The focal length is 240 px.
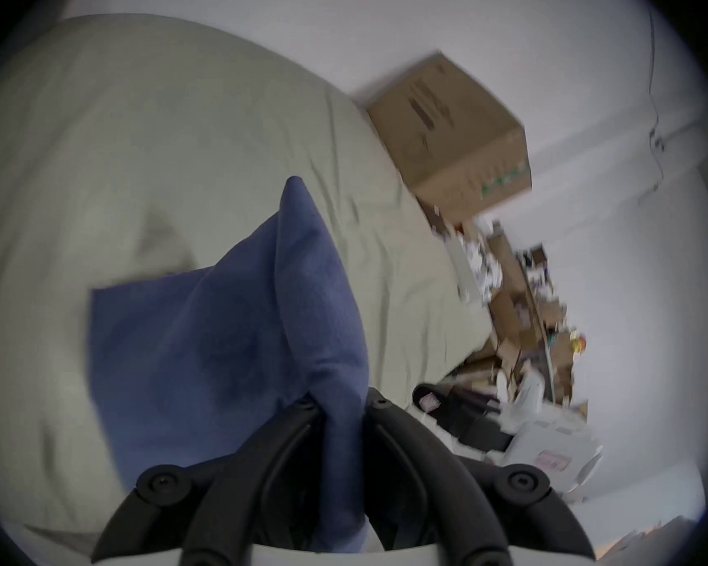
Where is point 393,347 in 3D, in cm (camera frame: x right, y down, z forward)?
(6.6, 10.5, 37.5)

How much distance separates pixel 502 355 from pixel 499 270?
52.1 cm

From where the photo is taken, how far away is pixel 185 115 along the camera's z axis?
23.1 centimetres

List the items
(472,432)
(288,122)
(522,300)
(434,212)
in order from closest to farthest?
(472,432) → (288,122) → (434,212) → (522,300)

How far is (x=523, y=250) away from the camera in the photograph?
93.74 inches

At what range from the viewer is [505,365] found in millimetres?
1124

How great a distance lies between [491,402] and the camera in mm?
208

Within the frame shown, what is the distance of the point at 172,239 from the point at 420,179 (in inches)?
31.63

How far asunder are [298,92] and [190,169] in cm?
49.7

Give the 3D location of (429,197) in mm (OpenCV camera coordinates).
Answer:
(298, -340, 873)

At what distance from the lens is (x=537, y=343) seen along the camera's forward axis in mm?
1329

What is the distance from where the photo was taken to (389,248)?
1.613 ft

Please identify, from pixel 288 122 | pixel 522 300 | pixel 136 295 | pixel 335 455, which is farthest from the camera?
pixel 522 300

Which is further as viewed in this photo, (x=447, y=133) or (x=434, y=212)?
(x=434, y=212)

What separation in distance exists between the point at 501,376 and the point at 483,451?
3.720ft

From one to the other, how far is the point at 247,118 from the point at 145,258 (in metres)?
0.316

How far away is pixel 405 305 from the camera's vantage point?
45.2 cm

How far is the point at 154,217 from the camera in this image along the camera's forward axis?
174 mm

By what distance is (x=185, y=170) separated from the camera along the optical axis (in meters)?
0.215

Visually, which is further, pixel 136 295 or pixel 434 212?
pixel 434 212

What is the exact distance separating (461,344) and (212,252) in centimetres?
65.0

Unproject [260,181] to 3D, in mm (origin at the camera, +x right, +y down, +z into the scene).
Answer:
(-130, -145, 298)

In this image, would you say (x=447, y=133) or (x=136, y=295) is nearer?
(x=136, y=295)
